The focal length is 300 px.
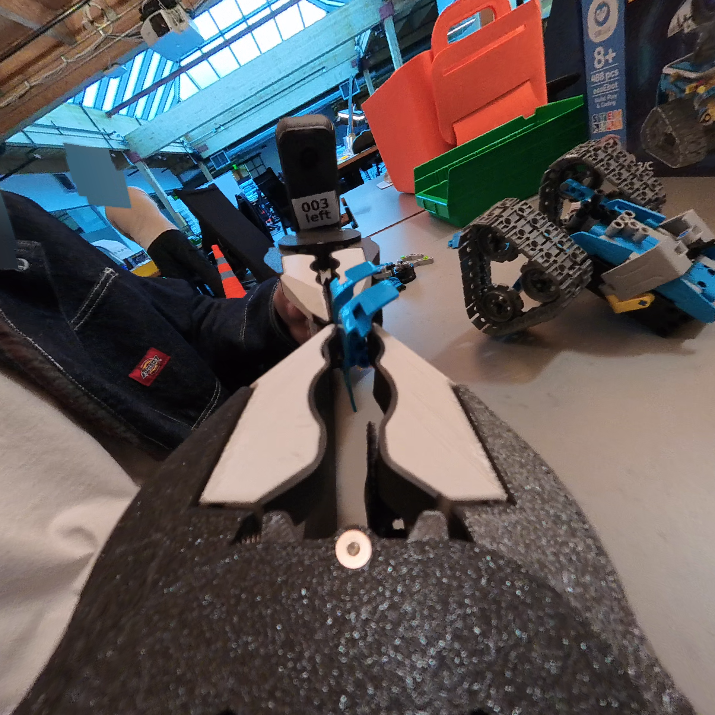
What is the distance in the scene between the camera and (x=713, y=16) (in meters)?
0.287

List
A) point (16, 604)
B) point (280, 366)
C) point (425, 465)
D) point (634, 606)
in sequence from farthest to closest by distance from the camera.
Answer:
point (16, 604), point (634, 606), point (280, 366), point (425, 465)

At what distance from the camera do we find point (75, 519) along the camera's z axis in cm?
22.7

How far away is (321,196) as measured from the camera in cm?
25.9

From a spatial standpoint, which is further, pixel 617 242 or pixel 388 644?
pixel 617 242

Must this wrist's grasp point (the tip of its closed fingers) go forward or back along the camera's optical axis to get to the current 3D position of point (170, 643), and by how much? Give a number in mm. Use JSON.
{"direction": "back", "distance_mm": 111}

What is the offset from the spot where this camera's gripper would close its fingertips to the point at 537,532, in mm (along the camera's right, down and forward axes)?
(35, 49, -95)

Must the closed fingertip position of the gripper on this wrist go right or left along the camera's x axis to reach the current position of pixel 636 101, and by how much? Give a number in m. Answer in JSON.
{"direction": "right", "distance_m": 0.354}

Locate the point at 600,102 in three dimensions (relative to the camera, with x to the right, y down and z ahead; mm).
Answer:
(339, -356, 419)

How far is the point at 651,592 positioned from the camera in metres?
0.126

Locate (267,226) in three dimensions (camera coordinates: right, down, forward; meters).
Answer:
(-1.377, -1.995, 4.573)

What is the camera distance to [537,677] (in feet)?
0.127

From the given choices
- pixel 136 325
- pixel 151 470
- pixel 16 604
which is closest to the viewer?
pixel 16 604

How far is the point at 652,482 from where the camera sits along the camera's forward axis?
155 mm

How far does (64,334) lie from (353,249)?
26.0 cm

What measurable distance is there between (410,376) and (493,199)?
0.561 m

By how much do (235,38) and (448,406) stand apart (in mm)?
7434

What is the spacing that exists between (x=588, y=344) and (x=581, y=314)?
0.042 metres

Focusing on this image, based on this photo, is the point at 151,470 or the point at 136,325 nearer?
the point at 151,470

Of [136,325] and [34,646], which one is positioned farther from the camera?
[136,325]

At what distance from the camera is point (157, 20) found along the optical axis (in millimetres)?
3299

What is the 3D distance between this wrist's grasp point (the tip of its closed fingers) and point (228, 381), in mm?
324

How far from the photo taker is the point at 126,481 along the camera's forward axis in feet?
0.862

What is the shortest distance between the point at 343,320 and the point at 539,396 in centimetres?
17.3

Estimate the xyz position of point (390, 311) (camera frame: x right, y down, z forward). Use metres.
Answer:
(0.046, -0.063, 0.414)

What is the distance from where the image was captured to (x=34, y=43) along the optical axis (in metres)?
3.504

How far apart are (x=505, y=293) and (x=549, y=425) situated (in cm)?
11.9
